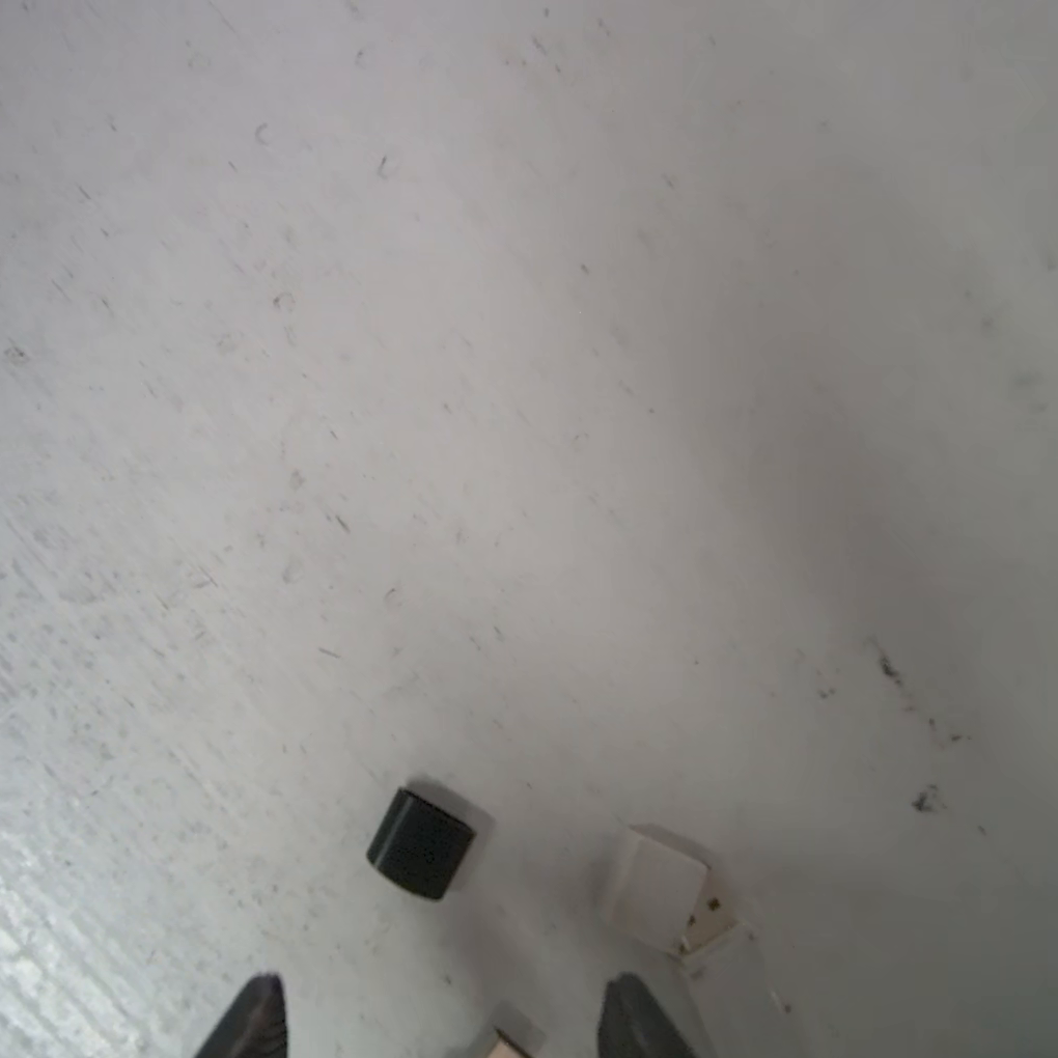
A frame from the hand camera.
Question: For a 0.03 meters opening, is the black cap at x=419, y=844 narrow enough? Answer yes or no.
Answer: Yes

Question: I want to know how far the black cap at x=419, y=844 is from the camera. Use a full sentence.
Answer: Seen from the camera, the black cap at x=419, y=844 lies at a depth of 133 millimeters.

